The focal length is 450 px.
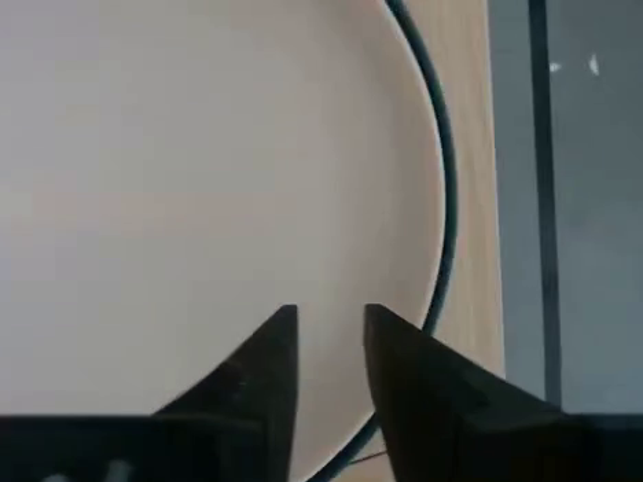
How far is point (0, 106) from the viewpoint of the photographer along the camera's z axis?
0.540 ft

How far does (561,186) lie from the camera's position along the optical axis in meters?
1.335

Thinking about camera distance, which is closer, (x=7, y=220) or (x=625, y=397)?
(x=7, y=220)

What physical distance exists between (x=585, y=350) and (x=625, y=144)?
0.649 metres

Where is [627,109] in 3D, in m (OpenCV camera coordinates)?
(0.944, -0.408, 1.429)

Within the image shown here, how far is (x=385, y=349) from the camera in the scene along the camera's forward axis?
0.088 metres

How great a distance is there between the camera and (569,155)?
134.1 centimetres

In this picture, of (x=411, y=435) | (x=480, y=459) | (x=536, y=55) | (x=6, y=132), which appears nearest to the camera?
(x=480, y=459)

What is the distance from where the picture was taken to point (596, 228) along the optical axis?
1.392 metres

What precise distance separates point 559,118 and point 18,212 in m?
1.447

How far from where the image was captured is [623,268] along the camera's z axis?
1.438m

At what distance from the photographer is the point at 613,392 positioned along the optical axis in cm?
143.9

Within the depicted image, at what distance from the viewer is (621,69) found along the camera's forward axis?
4.646 feet

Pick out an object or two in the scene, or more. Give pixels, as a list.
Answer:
- grey-white plate (132,173)

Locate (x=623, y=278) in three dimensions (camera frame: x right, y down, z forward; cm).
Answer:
(94.0, 11.6, 143.9)

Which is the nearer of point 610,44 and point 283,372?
point 283,372

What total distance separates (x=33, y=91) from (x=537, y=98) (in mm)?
1372

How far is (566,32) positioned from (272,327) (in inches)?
61.17
